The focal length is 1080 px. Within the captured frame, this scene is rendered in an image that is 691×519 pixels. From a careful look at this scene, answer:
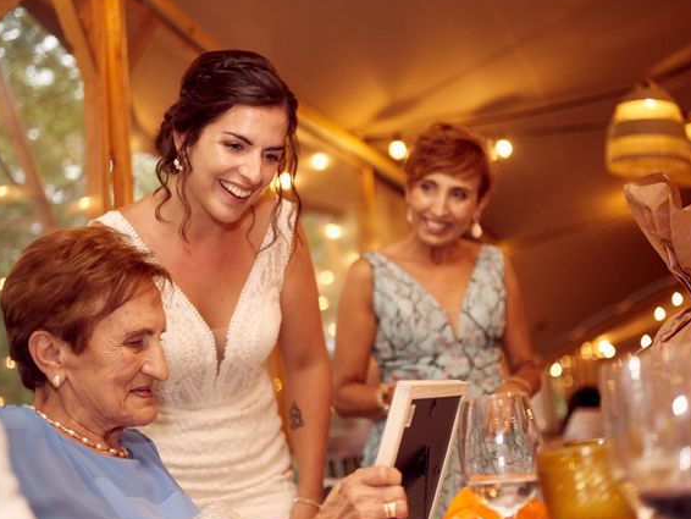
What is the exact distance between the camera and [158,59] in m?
3.96

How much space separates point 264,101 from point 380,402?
922 mm

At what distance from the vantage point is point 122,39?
3.56 m

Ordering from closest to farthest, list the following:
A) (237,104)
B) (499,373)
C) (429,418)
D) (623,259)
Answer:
(429,418) < (237,104) < (499,373) < (623,259)

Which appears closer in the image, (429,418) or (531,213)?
(429,418)

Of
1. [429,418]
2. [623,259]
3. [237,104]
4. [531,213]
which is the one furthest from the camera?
[531,213]

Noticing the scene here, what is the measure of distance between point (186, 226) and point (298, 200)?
26 centimetres

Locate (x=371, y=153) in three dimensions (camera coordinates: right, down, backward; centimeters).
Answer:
(15, -61, -620)

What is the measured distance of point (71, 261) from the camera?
5.08ft

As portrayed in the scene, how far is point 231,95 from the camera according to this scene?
7.28ft

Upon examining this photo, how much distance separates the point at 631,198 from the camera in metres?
1.68

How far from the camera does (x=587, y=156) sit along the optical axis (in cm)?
531

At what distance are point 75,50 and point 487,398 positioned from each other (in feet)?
8.30

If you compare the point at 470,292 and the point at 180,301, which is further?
the point at 470,292

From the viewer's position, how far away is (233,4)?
4230mm

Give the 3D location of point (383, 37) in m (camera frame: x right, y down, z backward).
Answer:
(0.17, -1.00, -4.89)

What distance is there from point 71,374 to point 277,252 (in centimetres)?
98

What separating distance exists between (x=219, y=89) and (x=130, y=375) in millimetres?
796

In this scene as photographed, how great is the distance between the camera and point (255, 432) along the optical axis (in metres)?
2.41

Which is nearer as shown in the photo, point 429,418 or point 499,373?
point 429,418

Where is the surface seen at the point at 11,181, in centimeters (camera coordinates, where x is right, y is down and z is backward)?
(-99, -23, -321)

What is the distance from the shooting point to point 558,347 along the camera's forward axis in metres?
5.49

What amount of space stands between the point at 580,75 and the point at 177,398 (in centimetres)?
344
